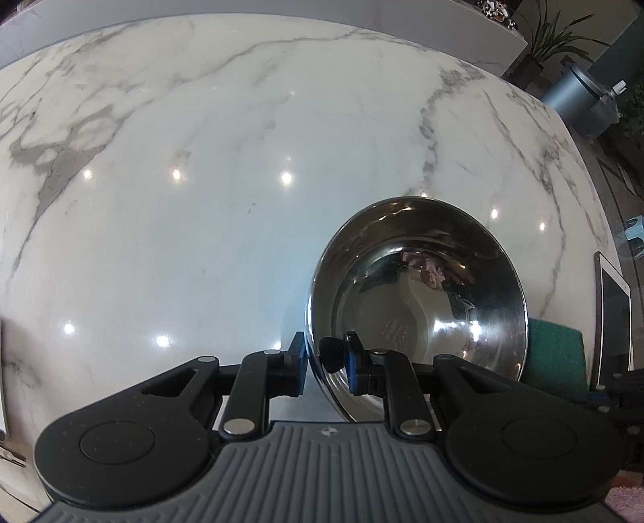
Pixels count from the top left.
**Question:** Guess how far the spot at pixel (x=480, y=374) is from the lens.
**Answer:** Roughly 8.0 cm

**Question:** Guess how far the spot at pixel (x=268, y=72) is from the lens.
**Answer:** Roughly 26.1 cm

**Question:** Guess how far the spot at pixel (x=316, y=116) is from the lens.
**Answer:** Roughly 25.3 cm

